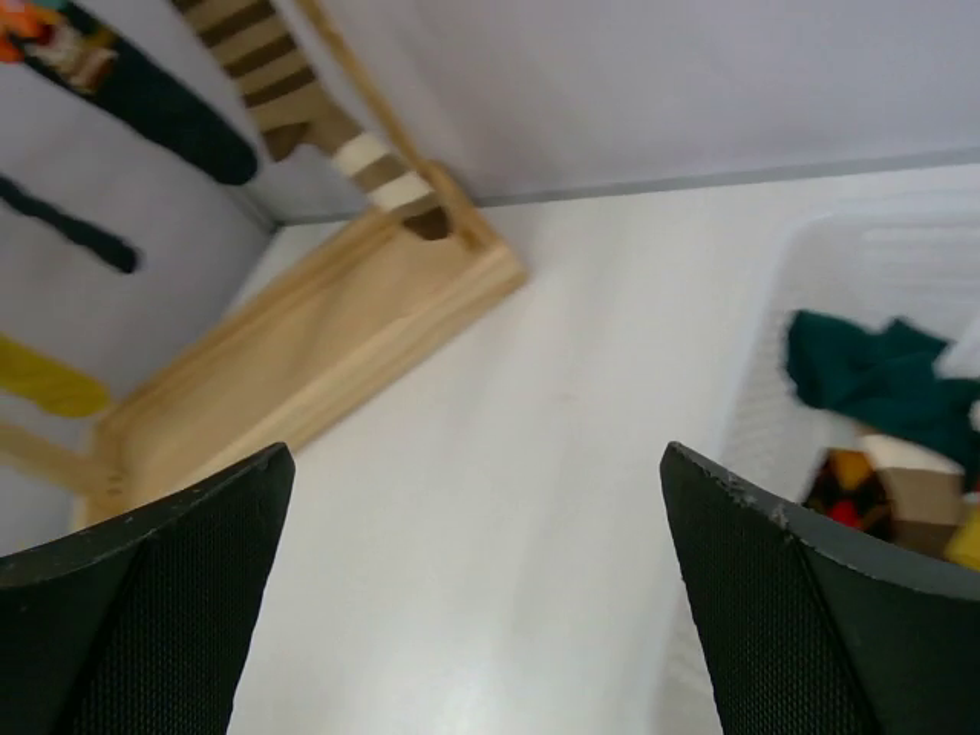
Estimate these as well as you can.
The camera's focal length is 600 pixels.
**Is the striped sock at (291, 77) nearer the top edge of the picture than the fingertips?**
yes

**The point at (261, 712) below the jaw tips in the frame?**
yes

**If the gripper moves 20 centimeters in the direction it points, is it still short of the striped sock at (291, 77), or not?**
yes

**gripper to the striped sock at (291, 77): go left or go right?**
left

